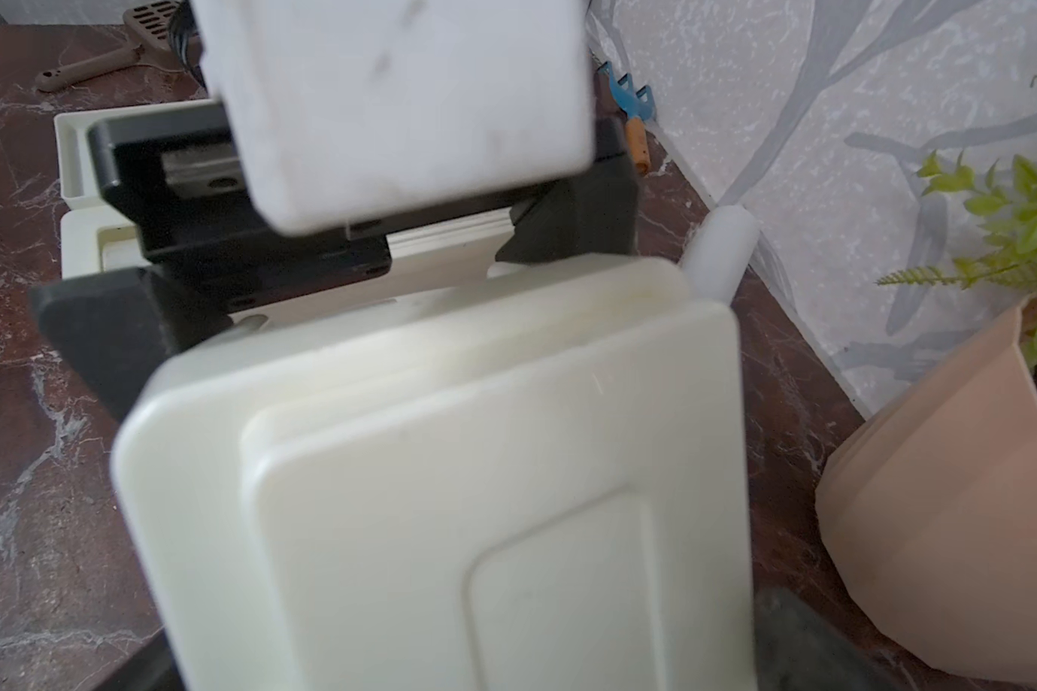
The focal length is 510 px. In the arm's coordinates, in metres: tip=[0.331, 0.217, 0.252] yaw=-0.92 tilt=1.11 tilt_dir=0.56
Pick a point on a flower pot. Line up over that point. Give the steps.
Flower pot: pixel (991, 565)
Spot straight below the gripper: (493, 608)
Offset right in the picture ≈ 0.286 m
Offset up in the picture ≈ 0.047 m
Picture right, in the arm's axes = (cos(yaw), sin(yaw)) = (cos(-0.92), sin(-0.92)) = (0.606, -0.796)
Picture up, in the arm's axes = (-sin(yaw), cos(yaw)) = (0.796, 0.606)
Move = offset right × picture right + offset up × picture up = 0.286 × (0.606, -0.796) + 0.047 × (0.796, 0.606) = (0.211, -0.199) m
Goal = tip + move = (0.331, 0.217) + (0.211, -0.199) = (0.542, 0.018) m
Distance to move = √(0.211² + (-0.199)²) = 0.290 m
Lined up already (within 0.02 m)? 0.290 ≥ 0.02, so no
